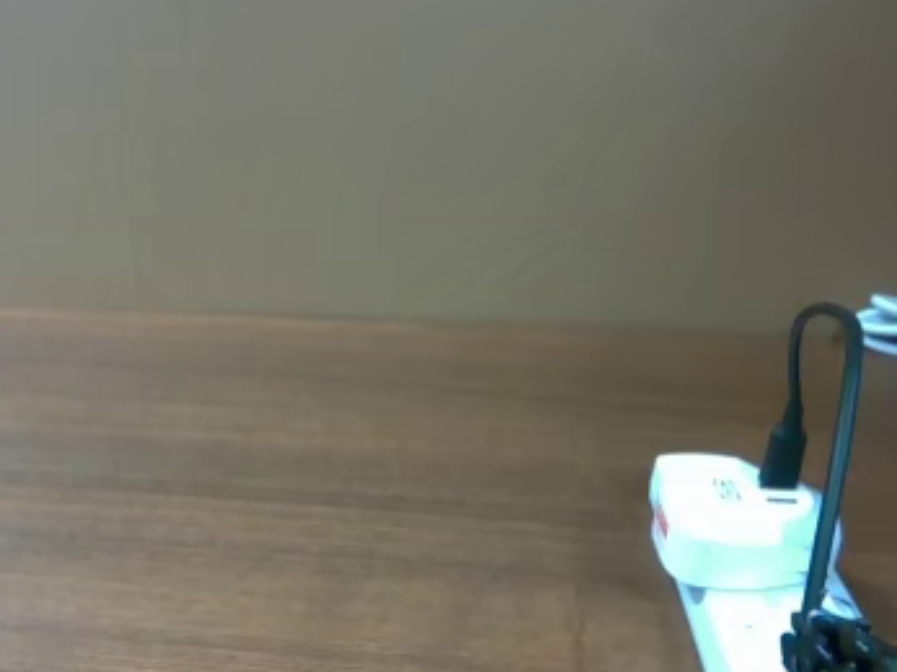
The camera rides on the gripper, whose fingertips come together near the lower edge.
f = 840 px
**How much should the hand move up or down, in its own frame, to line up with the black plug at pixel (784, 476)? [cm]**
12.2 centimetres down.

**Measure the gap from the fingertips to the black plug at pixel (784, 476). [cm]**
About 30.1 centimetres.

